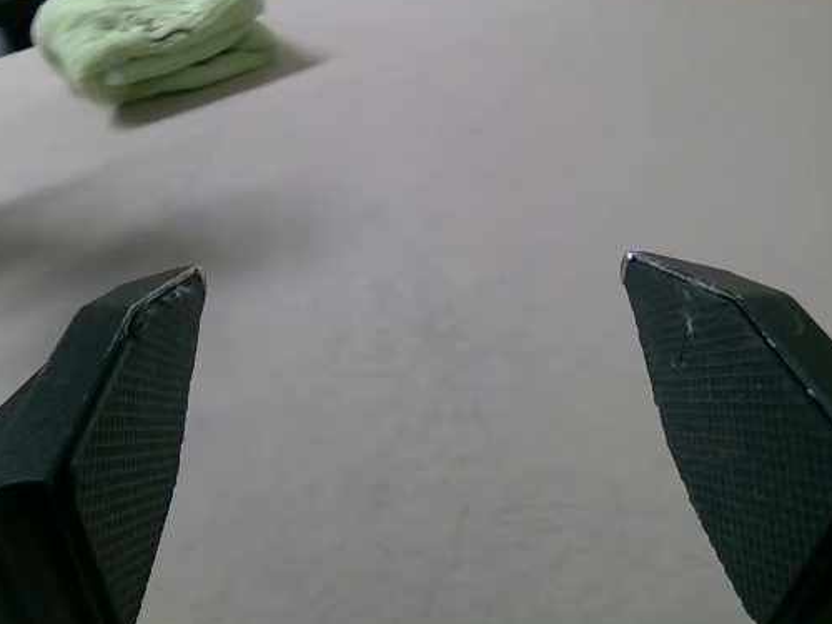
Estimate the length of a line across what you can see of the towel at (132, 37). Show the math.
Actual span ~ 15.9 cm
Opposite edges: (44, 55), (259, 13)
Apparent span = sqrt((259 - 44)**2 + (55 - 13)**2) = 219 px
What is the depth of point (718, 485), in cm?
7.7
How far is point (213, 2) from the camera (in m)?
0.462
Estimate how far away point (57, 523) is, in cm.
5.9
